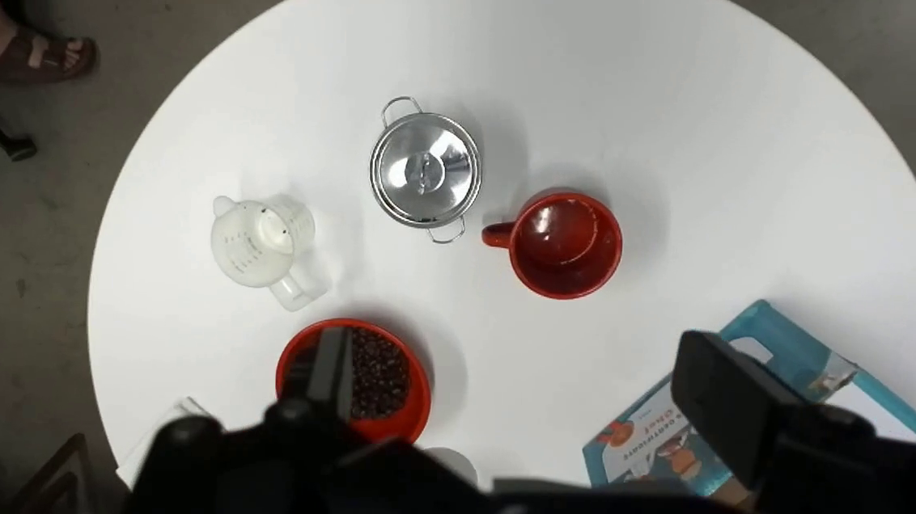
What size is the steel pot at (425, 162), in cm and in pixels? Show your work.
Physical size ≈ 9.9 cm
Edges: (396, 220), (451, 119)
Size in pixels = √((451 - 396)² + (220 - 119)²) = 115 px
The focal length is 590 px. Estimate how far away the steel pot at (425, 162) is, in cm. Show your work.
Distance from the camera = focal length × physical size / size in pixels = 590 × 9.9 / 115 = 50.8 cm
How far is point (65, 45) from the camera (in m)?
1.438
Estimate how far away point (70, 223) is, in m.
1.644
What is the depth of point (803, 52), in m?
0.490
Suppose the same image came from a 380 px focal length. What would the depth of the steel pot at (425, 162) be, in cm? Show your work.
Distance from the camera = focal length × physical size / size in pixels = 380 × 9.9 / 115 = 32.7 cm
